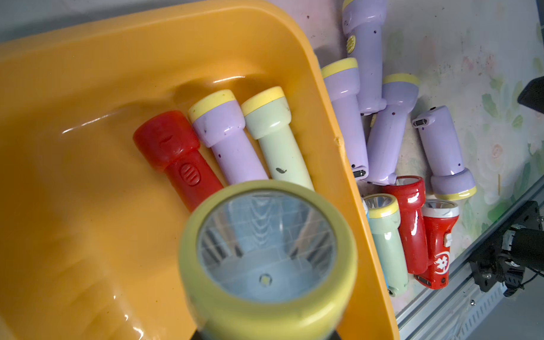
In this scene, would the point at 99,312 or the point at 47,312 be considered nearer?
the point at 47,312

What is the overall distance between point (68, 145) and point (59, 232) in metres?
0.067

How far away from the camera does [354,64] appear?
21.7 centimetres

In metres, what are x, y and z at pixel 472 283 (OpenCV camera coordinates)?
(0.355, 0.188, 0.356)

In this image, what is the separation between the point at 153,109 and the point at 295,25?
0.141m

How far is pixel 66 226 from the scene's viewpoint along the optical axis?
155 mm

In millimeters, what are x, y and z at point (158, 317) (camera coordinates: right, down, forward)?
(-112, 135, 182)

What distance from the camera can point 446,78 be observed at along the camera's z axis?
1.088 feet

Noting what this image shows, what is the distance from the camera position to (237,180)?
177 millimetres

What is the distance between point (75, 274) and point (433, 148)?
1.377ft

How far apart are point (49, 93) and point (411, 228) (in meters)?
0.370

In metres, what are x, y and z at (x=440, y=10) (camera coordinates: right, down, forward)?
(0.250, -0.222, 0.326)

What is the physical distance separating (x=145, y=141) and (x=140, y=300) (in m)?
0.140

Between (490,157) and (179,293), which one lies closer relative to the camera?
(179,293)

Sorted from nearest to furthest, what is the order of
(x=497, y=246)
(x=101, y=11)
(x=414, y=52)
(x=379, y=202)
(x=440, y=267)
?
(x=101, y=11) < (x=379, y=202) < (x=440, y=267) < (x=414, y=52) < (x=497, y=246)

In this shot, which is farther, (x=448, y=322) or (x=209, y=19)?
(x=448, y=322)

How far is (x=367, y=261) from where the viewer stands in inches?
7.50

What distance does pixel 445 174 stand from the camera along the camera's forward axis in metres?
0.289

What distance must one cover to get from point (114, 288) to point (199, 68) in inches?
7.98

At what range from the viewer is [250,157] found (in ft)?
0.592

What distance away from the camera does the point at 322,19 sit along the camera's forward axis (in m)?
0.255

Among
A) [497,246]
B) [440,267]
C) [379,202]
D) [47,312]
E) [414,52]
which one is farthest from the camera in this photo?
[497,246]

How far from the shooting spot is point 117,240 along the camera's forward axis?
6.82 inches
